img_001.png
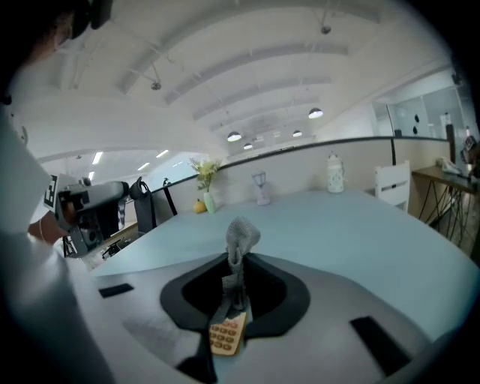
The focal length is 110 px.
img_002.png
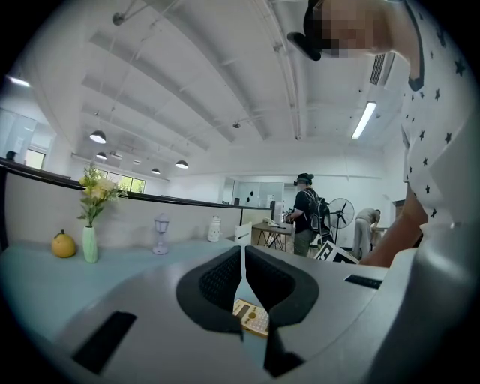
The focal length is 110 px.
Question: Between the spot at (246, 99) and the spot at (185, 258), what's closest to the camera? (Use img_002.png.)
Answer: spot at (185, 258)

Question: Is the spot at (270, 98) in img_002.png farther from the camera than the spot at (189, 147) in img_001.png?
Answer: No

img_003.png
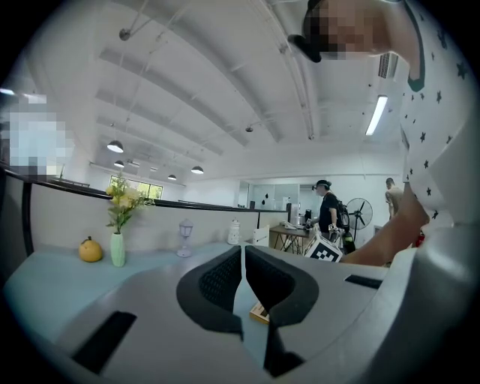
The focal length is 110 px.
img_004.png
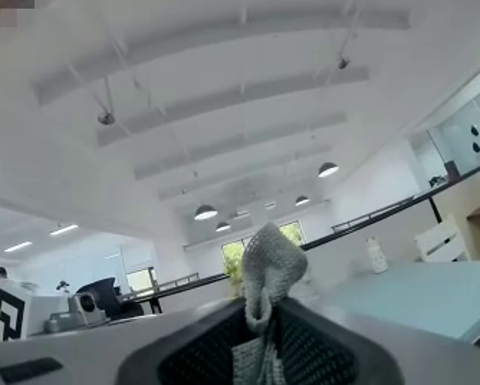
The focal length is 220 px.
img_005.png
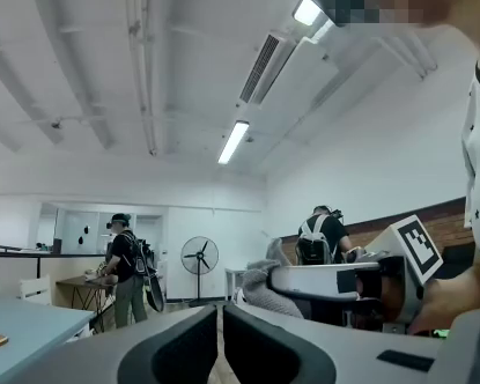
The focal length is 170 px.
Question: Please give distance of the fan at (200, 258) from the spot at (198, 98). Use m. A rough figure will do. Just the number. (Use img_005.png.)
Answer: 2.9

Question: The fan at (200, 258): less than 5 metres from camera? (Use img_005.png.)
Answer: Yes

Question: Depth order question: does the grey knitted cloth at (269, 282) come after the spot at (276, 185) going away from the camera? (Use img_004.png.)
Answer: No

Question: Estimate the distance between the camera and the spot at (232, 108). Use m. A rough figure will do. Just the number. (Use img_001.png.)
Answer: 3.7

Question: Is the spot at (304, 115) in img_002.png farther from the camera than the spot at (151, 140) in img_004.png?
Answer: No

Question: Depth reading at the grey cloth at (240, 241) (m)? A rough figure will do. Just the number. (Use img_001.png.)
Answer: 0.1

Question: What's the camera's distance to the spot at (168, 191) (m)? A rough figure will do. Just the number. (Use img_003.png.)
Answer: 4.9

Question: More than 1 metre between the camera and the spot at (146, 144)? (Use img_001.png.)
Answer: Yes

